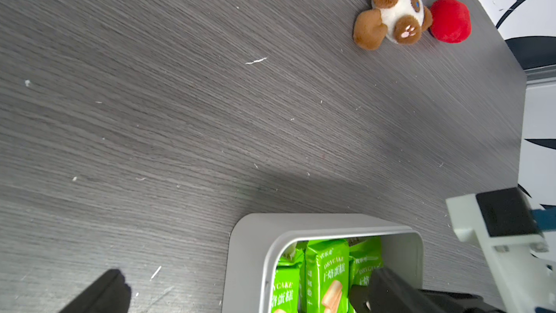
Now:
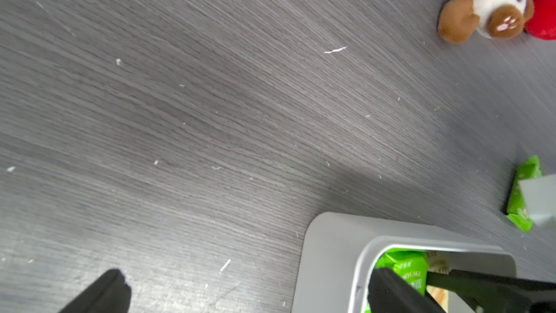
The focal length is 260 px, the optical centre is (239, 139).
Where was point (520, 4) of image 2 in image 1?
[419, 14]
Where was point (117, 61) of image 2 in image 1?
[26, 82]
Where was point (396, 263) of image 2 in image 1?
[317, 254]
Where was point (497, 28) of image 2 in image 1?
[401, 36]
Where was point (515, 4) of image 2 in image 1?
[414, 15]
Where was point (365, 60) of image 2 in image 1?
[285, 69]
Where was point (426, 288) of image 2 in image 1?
[352, 271]
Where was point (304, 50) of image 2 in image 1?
[225, 62]
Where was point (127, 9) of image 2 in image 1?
[35, 32]
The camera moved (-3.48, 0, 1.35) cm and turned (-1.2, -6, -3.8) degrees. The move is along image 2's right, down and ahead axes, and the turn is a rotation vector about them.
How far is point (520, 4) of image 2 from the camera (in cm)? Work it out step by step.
In image 1: (419, 14)
Lens distortion: small, but non-square pixels can throw off triangulation
Estimated depth: about 25.5 cm
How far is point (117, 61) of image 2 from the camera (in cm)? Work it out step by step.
In image 1: (26, 82)
Lens distortion: small
Without the rotation = (26, 82) rotated by (1.2, 6, 3.8) degrees = (71, 68)
Parallax in x = 71 - 117 = -46 px
Pixels from centre = 71 - 239 = -168 px
Depth = (focal length * move right - pixels from centre * move ahead) / parallax = (260 * (-3.48) - (-168) * 1.35) / (-46) = (-904.8 - (-226.8)) / (-46) = -678 / (-46) = 14.7 cm
